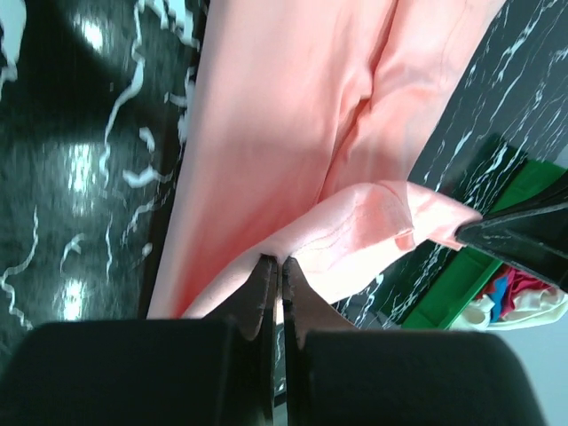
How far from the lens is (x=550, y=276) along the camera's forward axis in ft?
0.861

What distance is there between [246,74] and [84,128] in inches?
3.04

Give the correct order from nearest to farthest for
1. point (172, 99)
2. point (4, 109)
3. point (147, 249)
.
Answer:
point (4, 109)
point (172, 99)
point (147, 249)

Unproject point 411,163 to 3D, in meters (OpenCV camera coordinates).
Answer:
(0.109, -0.045, 0.299)

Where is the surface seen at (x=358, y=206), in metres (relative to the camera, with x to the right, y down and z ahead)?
(0.041, -0.005, 0.192)

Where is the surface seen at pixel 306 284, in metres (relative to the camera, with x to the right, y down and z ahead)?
(0.006, 0.021, 0.105)

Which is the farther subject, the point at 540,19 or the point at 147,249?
the point at 540,19

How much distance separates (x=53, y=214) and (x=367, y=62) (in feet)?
0.620

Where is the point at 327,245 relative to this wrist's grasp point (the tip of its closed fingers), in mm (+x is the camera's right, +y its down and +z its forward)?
(23, -5, 26)

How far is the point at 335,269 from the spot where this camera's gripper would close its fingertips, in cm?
6.0

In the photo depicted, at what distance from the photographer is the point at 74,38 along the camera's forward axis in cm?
12.9

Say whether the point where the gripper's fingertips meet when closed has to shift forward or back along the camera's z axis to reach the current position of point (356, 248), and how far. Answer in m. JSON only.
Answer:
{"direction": "forward", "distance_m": 0.048}

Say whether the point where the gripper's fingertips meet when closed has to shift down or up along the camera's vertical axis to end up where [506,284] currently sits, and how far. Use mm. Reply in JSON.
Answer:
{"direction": "down", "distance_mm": 90}

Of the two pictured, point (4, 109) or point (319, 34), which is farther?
point (319, 34)

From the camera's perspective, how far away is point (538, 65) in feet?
1.190

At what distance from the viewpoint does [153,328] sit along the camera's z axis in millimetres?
35

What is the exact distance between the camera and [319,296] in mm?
98

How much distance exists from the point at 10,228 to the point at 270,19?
15.2 centimetres

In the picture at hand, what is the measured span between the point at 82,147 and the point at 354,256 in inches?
5.88

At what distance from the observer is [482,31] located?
26.0cm

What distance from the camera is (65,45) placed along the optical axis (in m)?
0.128

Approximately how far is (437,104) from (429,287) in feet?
1.302

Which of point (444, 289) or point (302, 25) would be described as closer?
point (302, 25)

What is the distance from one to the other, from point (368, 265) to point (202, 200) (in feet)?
0.366

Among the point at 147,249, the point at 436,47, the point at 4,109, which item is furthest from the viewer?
the point at 436,47

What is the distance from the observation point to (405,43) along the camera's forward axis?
0.695 ft

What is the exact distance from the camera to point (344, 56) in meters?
0.195
